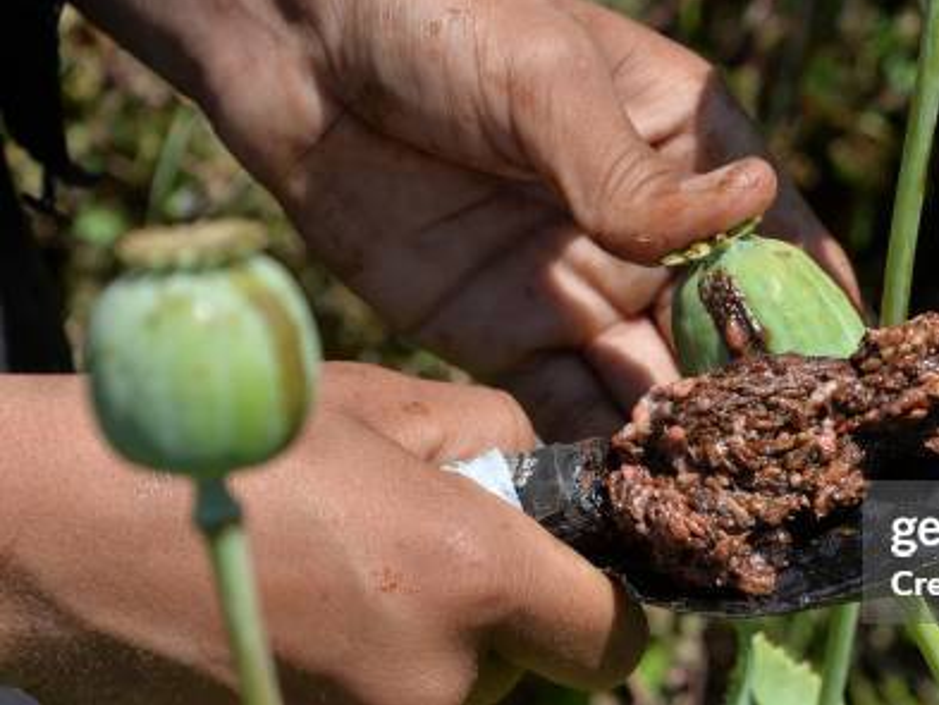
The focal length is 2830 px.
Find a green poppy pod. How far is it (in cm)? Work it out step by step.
Location: (201, 352)
Edges: (199, 225), (204, 476)
Size in pixels = sqrt((204 - 199)^2 + (476 - 225)^2) = 251 px
True size: about 4.7 cm
Distance from the camera = focal length * true size / size in pixels = 2830 * 4.7 / 251 = 53.0 cm
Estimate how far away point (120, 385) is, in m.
0.531
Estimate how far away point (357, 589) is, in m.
0.763
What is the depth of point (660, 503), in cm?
78.6
